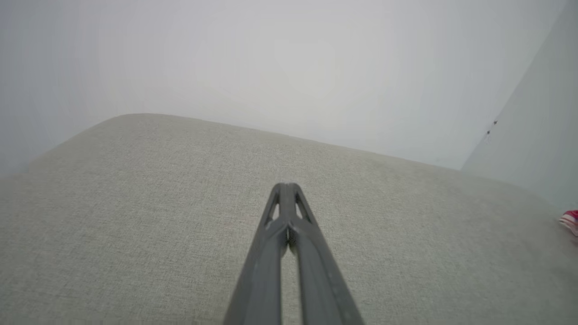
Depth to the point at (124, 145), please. around 36.4 cm
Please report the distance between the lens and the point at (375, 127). around 70.6 cm
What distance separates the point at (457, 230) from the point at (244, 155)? around 34.8 cm
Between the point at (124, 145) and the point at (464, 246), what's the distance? around 53.6 cm
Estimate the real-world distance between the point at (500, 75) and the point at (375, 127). around 38.9 cm
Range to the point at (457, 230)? around 31.5 cm
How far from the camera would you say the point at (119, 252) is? around 20.5 cm
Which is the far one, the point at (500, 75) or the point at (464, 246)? the point at (500, 75)
